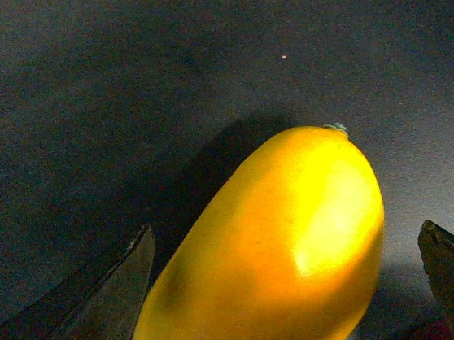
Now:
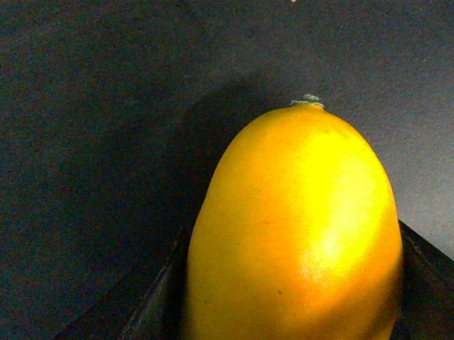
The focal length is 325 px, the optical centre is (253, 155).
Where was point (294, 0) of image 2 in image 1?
[284, 57]
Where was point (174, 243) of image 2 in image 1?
on the gripper
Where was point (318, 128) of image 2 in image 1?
moved
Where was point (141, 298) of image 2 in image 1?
on the gripper
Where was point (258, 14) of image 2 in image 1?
[254, 69]
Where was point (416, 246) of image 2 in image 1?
on the gripper
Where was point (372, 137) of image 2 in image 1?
hidden
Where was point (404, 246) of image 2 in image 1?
on the gripper
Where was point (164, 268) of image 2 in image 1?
on the gripper
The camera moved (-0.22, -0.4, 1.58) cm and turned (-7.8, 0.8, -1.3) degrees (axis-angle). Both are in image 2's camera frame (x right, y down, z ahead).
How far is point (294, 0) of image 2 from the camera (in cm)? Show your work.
Match in image 1: (284, 57)
Lens distortion: small
With the camera's turn undone = (284, 57) rotated by (7.8, -0.8, 1.3) degrees = (284, 7)
Shift in x = 284 - 294 = -10 px
Pixels from centre = 284 - 253 = 31 px
Depth = (focal length × move right - pixels from centre × move ahead) / shift = (325 × (-0.22) - 31 × 1.58) / (-10) = (-71.5 - 48.98) / (-10) = -120.48 / (-10) = 12.0 cm
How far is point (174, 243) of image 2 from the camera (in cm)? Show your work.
Match in image 1: it moves with the camera, so can't triangulate
Depth by eye ≈ 8.4 cm
